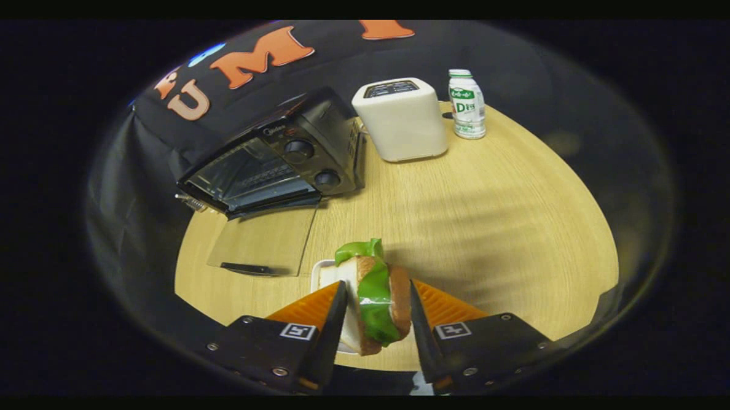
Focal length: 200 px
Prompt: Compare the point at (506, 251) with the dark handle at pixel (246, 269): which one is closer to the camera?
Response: I'd say the point at (506, 251).

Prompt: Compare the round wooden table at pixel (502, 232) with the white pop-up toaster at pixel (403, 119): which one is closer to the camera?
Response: I'd say the round wooden table.

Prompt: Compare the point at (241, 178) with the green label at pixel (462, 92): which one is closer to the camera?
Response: I'd say the green label at pixel (462, 92).

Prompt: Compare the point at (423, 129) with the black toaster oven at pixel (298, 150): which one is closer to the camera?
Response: I'd say the black toaster oven at pixel (298, 150).

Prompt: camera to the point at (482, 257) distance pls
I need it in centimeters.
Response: 19.6 centimeters from the camera.

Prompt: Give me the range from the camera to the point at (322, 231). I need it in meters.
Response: Depth: 0.317 meters.

